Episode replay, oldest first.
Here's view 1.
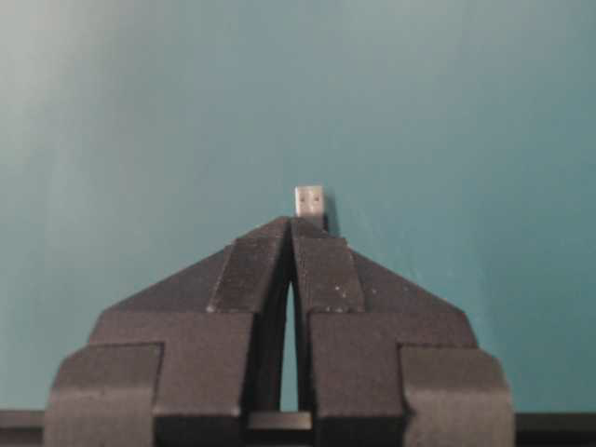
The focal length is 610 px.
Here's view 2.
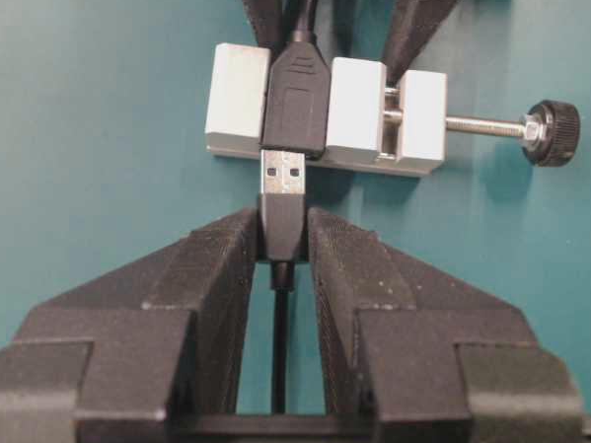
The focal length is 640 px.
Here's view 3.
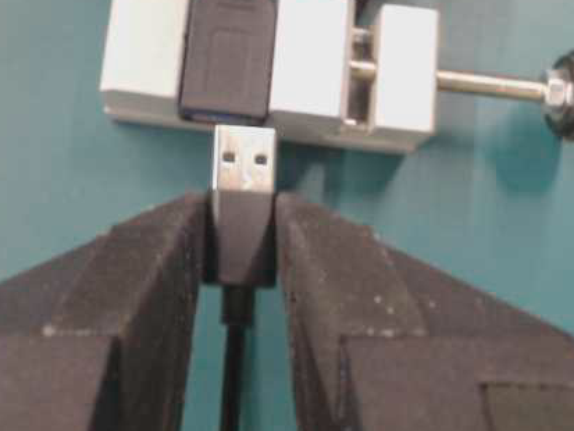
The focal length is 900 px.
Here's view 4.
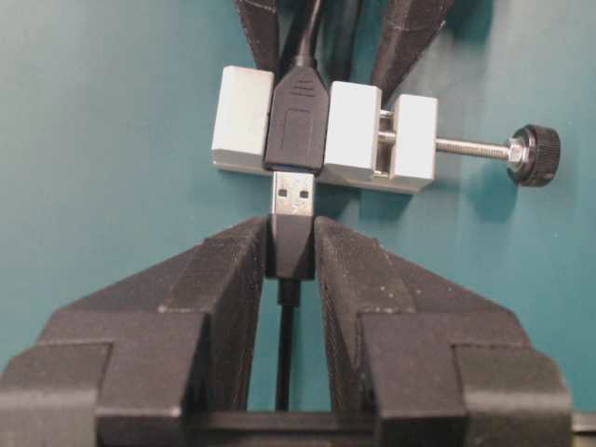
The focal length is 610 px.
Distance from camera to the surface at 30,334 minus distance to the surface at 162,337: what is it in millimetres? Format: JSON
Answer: {"result_mm": 94}
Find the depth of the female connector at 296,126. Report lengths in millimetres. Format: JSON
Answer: {"result_mm": 164}
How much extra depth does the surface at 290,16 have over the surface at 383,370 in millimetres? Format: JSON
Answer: {"result_mm": 119}
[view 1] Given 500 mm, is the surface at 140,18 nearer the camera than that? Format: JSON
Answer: {"result": true}
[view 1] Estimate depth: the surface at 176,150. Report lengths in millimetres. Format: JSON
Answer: {"result_mm": 304}
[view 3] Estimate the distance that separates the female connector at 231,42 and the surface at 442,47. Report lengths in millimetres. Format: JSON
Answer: {"result_mm": 54}
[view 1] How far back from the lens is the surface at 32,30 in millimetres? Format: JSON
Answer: {"result_mm": 354}
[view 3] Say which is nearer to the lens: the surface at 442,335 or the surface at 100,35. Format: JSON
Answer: {"result": "surface at 442,335"}
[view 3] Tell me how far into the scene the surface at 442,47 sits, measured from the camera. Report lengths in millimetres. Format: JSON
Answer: {"result_mm": 195}
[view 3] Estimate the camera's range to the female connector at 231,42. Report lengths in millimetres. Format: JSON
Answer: {"result_mm": 164}
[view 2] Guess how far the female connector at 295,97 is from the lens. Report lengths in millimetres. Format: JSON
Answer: {"result_mm": 162}
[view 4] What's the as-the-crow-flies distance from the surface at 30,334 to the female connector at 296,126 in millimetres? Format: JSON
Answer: {"result_mm": 97}
